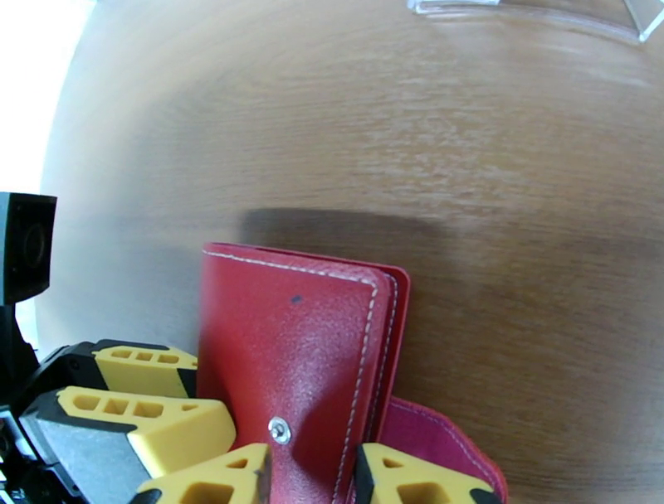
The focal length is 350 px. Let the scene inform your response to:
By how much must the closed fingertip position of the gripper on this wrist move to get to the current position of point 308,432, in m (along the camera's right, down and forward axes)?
(-0.007, -0.004, 0.002)

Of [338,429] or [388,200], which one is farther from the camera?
[388,200]

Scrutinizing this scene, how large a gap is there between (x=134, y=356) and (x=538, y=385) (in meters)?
0.153

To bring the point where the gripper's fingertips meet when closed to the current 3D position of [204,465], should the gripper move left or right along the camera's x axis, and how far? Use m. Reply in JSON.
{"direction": "left", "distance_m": 0.031}

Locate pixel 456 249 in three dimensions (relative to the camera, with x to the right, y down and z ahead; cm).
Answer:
(3.9, -0.7, 10.1)

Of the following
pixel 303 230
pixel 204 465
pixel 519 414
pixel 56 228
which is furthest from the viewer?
pixel 56 228

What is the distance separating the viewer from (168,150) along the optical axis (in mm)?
176

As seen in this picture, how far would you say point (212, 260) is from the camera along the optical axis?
0.115 meters

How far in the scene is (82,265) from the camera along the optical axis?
25.6 cm

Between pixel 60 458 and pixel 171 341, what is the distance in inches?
4.23

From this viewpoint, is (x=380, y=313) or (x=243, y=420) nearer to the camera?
(x=380, y=313)

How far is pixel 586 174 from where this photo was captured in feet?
0.253

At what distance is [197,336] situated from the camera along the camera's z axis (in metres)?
0.165

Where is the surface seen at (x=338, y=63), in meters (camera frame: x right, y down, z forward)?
(0.005, -0.083, 0.118)

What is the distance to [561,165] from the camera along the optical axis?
0.081 metres

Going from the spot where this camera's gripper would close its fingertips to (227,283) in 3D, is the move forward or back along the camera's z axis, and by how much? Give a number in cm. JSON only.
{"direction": "forward", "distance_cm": 2.0}

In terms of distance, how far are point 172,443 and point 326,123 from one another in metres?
0.120

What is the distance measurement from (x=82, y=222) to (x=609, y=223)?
356 millimetres

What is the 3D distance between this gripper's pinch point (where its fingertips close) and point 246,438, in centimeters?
3.3

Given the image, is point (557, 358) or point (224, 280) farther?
point (224, 280)

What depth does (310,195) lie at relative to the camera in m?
0.127

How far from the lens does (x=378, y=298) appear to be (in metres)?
0.084

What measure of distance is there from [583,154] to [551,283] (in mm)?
41

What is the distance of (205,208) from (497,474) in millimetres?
164

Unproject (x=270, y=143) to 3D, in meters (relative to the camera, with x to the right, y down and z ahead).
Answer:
(-0.023, -0.054, 0.137)

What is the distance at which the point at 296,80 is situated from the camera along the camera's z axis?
0.129 m

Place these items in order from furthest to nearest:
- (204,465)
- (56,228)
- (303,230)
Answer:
(56,228)
(303,230)
(204,465)
